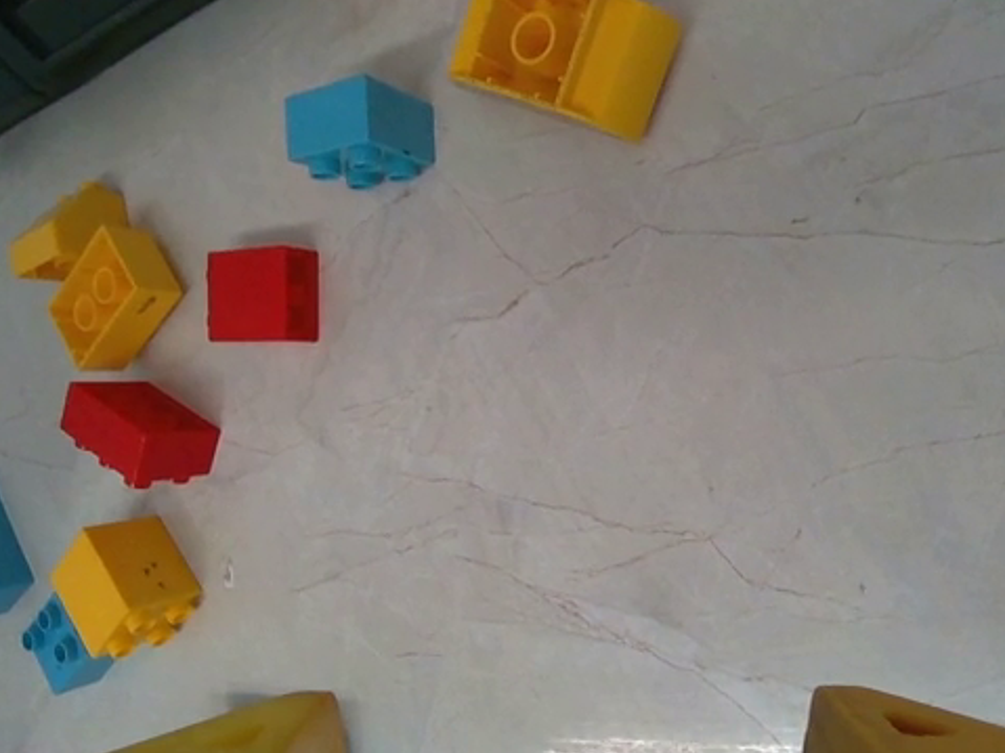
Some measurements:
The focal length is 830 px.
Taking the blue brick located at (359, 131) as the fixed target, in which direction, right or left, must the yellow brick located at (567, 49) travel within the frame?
Left
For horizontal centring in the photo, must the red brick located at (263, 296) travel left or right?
Right
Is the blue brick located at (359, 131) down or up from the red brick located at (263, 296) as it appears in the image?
Up
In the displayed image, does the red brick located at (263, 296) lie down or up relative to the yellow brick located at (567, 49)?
Down
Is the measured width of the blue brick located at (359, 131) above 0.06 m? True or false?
False
